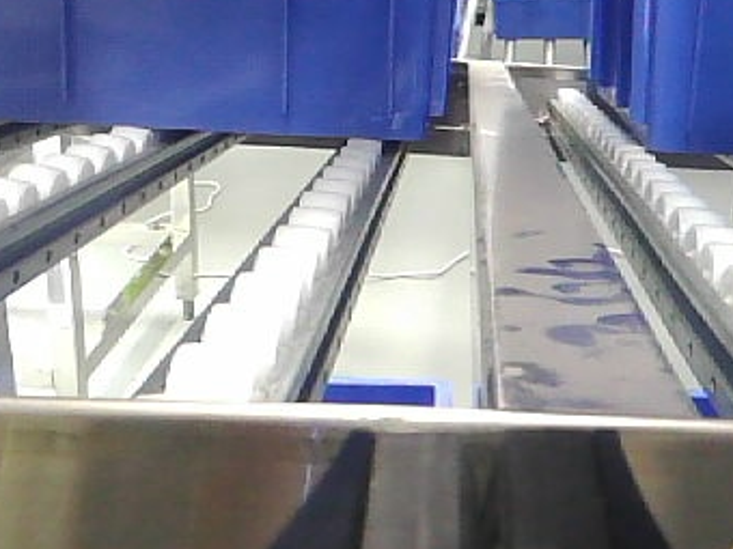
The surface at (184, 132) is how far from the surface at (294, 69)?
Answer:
0.109 metres
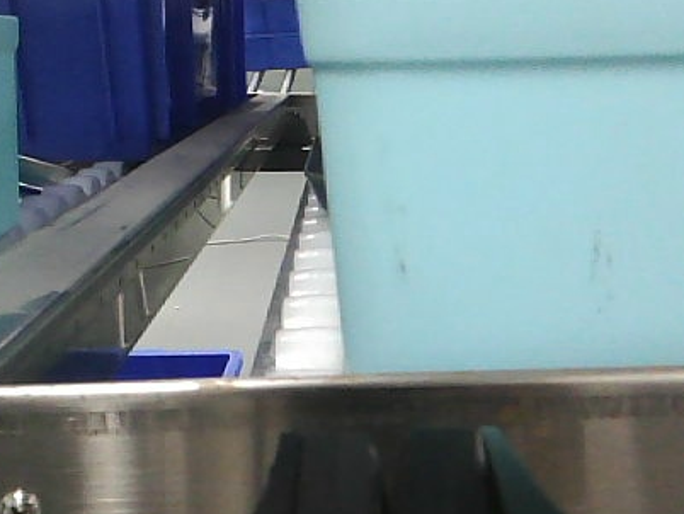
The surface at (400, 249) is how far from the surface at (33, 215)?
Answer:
0.294 metres
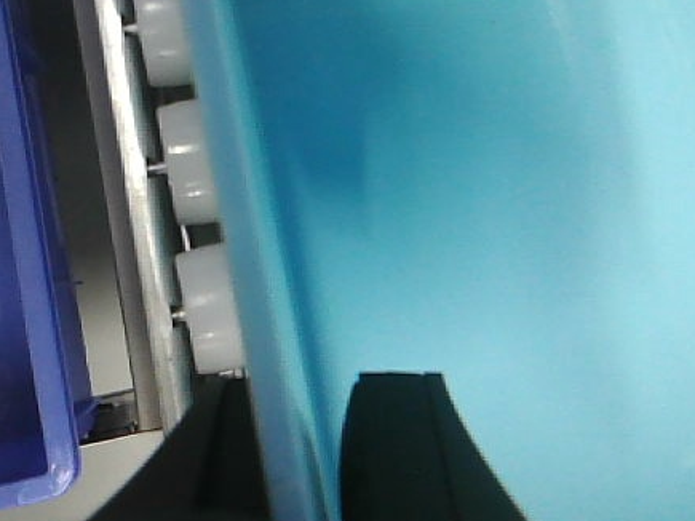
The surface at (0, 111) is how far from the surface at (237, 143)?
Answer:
0.425 metres
